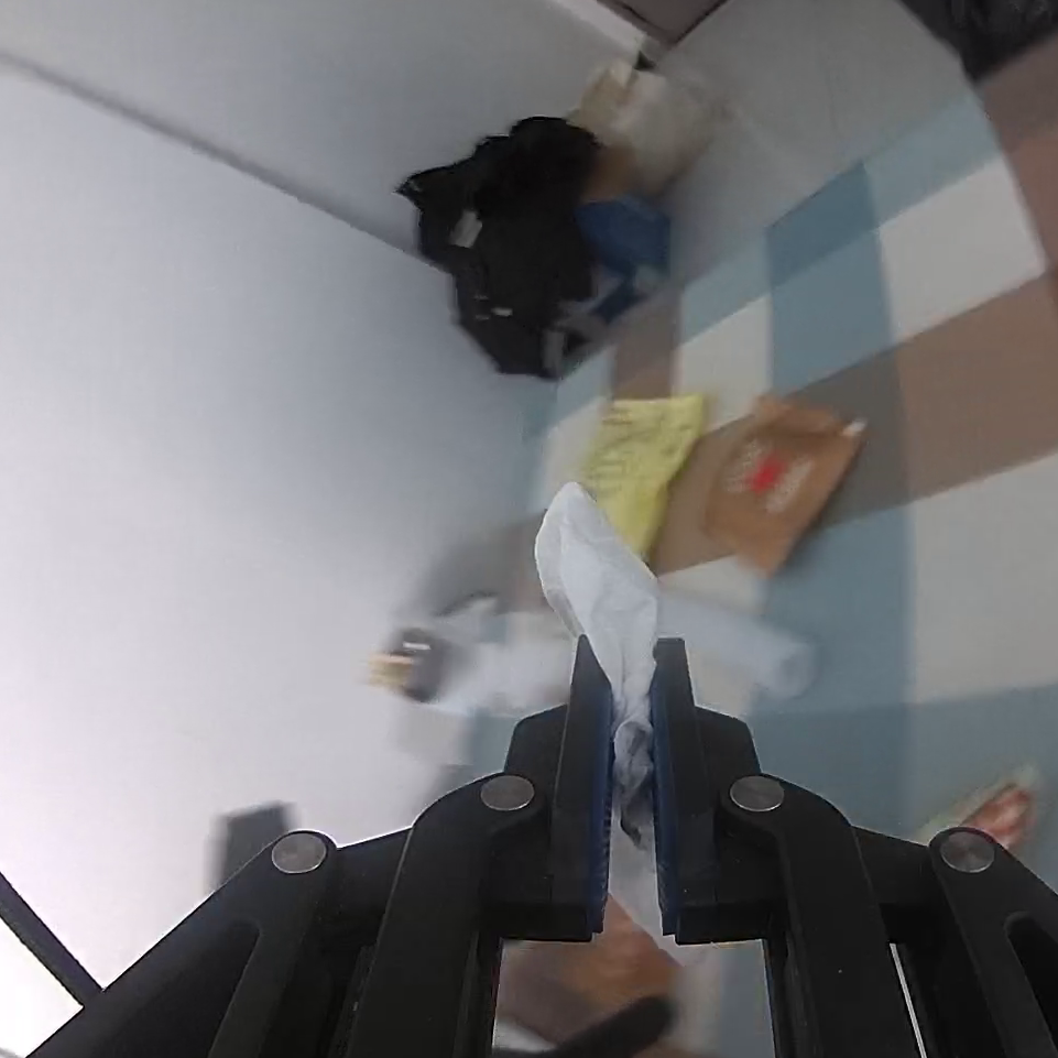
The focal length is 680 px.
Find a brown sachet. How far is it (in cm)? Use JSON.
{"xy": [794, 454], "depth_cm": 24.5}
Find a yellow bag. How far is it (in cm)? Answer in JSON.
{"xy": [642, 444], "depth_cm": 31.6}
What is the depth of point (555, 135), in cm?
120.5
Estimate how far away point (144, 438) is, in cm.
91.9
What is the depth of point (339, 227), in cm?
123.8
